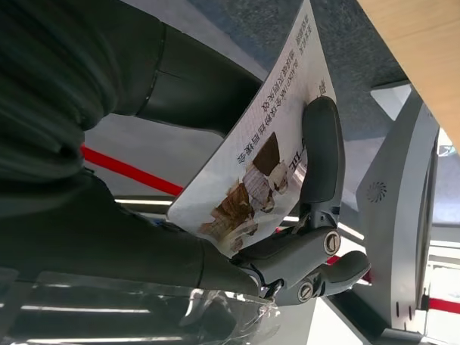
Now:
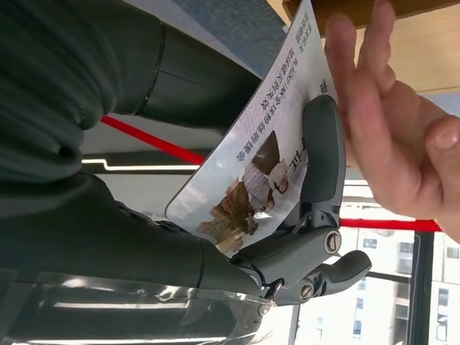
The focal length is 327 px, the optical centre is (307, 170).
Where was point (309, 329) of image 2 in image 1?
out of view
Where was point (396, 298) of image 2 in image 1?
out of view
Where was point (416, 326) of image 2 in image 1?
out of view
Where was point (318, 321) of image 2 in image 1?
out of view
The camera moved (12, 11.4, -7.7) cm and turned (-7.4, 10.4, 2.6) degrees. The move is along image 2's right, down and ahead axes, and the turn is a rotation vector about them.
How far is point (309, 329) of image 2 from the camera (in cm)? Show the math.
Same point in image 1: out of view, so can't triangulate
Estimated depth ≈ 362.5 cm
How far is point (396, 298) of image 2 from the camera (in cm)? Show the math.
Same point in image 1: out of view, so can't triangulate
Estimated depth ≈ 332.8 cm
